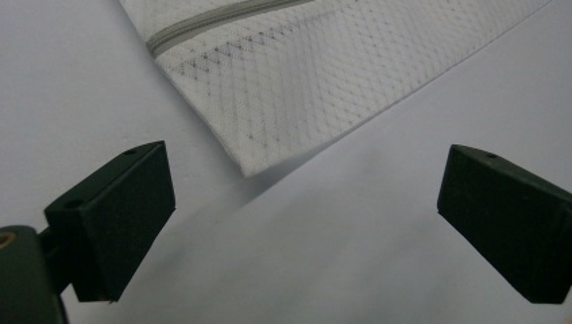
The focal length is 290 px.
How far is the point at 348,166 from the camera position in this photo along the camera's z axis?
5.48 inches

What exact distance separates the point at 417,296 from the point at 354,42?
0.140m

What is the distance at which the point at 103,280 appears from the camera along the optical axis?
6.4 centimetres

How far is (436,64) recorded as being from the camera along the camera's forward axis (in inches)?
6.93

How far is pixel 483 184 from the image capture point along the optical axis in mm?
79

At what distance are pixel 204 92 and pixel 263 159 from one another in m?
0.045

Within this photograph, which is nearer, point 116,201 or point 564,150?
point 116,201

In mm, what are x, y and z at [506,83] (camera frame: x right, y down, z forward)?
(134, -48, 177)

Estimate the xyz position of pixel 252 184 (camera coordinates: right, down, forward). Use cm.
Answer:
(-1.5, 1.0, 13.0)

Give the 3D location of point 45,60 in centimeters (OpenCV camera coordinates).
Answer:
(-12.2, -5.2, 14.7)

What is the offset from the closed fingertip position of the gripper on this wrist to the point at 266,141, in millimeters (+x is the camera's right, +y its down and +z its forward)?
(-14, -5, 32)

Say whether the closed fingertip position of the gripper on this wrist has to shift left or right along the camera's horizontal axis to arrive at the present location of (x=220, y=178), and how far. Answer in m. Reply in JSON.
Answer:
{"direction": "left", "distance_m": 0.034}

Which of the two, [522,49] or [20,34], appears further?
[522,49]

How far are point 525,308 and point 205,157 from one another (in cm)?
15.0

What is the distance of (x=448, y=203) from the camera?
0.304ft

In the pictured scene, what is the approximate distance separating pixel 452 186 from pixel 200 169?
0.324ft

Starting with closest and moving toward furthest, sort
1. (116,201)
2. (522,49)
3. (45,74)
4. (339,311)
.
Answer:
(116,201)
(339,311)
(45,74)
(522,49)

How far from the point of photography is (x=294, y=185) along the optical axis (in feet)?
0.434

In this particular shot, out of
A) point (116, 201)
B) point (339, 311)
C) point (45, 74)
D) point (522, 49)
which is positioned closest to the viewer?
point (116, 201)

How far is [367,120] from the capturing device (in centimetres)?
15.2

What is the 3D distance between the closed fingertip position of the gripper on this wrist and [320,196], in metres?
0.033

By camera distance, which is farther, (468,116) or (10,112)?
(468,116)

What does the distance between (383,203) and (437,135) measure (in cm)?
5.2

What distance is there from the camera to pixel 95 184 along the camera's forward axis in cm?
6.7

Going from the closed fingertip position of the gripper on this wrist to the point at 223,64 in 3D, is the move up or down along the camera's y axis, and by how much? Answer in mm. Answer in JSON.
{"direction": "up", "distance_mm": 45}

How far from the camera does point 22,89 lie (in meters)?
0.138

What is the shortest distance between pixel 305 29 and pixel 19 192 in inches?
6.27
